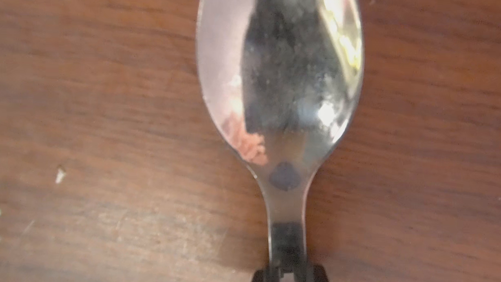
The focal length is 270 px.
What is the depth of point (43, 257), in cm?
10.1
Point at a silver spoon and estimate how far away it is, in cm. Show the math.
Pixel: (280, 33)
Opposite edges: (202, 92), (359, 92)
Size in pixels = 359 - 202 = 157 px
Physical size: about 4.7 cm
Distance from the camera = focal length * physical size / size in pixels = 270 * 4.7 / 157 = 8.1 cm
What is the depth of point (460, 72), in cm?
8.5
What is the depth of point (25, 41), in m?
0.083
